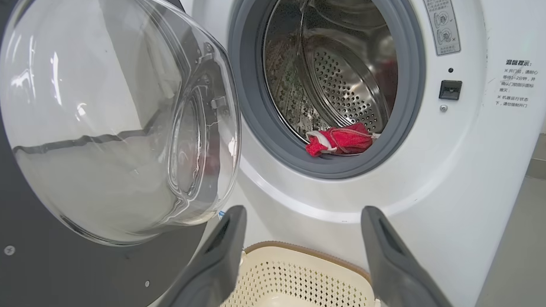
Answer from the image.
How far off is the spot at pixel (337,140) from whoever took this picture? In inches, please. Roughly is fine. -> ~22 in.
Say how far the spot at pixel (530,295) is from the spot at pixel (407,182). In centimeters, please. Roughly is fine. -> ~47 cm.
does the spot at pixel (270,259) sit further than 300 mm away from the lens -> Yep.
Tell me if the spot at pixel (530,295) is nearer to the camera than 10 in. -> Nope.
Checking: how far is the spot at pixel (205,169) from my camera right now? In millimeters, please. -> ~382 mm.
